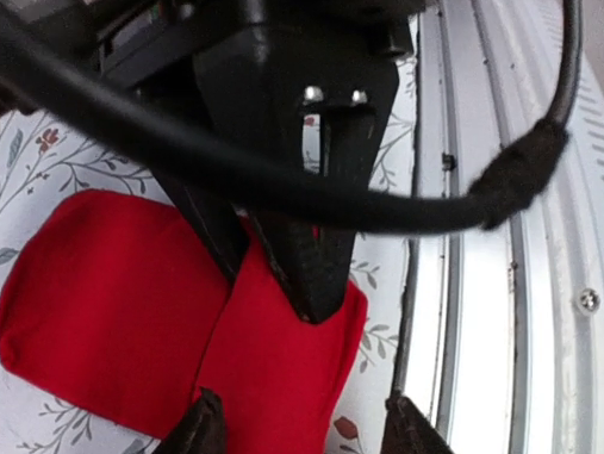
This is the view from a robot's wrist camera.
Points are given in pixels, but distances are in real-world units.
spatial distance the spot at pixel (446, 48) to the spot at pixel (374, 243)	148 mm
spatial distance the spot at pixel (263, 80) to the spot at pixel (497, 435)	131 mm
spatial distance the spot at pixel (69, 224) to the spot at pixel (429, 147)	160 mm
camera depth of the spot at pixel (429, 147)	180 mm
